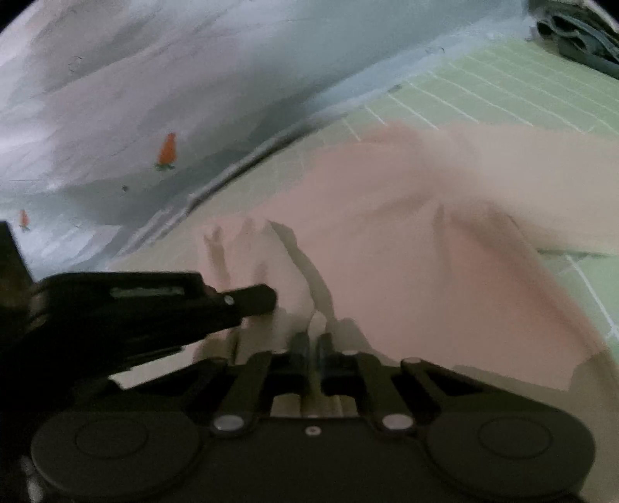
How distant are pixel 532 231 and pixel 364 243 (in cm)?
12.1

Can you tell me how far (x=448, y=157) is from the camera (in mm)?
220

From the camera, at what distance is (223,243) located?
0.29m

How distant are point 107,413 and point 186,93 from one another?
400 mm

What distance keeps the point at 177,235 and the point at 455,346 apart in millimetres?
436

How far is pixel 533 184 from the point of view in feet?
0.53

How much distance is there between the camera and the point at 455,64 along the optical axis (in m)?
0.31

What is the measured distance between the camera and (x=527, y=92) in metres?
0.21

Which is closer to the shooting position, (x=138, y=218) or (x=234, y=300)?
(x=234, y=300)

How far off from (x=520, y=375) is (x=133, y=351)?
0.17 meters

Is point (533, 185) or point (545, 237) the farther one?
point (533, 185)

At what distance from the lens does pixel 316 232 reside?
0.801 feet

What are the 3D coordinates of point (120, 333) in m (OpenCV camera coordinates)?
(-0.072, 0.023, 0.086)

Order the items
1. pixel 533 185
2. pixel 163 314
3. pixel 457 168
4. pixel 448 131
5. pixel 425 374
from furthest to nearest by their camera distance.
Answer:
pixel 448 131, pixel 457 168, pixel 533 185, pixel 163 314, pixel 425 374

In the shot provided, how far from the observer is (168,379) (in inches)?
2.86

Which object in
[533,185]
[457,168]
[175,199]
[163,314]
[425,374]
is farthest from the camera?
[175,199]

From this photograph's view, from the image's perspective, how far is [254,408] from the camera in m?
0.06

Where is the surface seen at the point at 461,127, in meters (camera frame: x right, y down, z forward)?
(0.143, -0.140, 0.234)

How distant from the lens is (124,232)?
1.676ft

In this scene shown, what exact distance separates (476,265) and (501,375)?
0.220 ft

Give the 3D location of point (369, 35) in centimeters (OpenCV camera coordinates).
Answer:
(7.4, -33.0, 30.0)

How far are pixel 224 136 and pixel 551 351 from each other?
444mm
